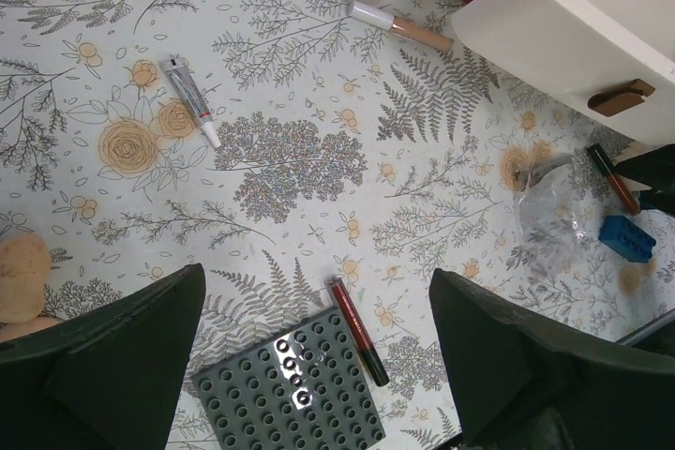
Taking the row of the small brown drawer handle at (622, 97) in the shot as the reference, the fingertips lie below it.
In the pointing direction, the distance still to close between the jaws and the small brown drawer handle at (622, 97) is 18.7 centimetres.
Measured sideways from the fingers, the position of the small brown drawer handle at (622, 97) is 22.7 centimetres right.
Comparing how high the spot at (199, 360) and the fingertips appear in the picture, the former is lower.
